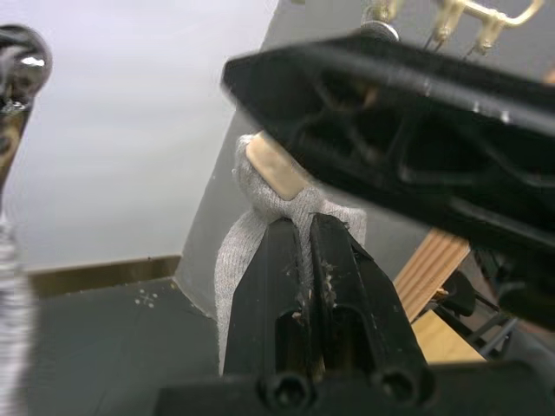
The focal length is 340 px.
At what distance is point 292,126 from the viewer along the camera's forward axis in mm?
65

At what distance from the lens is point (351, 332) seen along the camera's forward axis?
0.061 m

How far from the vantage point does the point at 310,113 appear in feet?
0.205

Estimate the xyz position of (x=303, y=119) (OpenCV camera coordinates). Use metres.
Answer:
(0.004, -0.016, 0.063)

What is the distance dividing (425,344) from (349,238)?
1.349 feet

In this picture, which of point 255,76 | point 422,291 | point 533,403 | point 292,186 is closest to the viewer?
point 533,403

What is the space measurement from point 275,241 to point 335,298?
0.022 metres

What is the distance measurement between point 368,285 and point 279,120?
3.6 centimetres

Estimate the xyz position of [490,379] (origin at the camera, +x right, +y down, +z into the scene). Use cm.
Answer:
(2.9, 2.4, 4.7)

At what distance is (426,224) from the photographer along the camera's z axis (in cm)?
6.1

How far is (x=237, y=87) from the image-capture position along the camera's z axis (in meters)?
0.067

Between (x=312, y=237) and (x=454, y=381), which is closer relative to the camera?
(x=454, y=381)

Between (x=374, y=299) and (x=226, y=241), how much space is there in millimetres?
53

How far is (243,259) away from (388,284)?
0.140ft

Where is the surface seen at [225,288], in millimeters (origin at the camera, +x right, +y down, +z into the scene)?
(-15, 23, 96)

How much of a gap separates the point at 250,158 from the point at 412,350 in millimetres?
61

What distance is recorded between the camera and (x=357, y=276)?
68 mm

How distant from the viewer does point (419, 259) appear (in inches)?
16.11

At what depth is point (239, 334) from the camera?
6.1 cm

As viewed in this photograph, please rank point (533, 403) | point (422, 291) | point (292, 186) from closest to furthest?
point (533, 403) → point (292, 186) → point (422, 291)

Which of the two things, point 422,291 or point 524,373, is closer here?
point 524,373

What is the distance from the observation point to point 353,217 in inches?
3.87

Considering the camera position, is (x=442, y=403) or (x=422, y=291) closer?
(x=442, y=403)
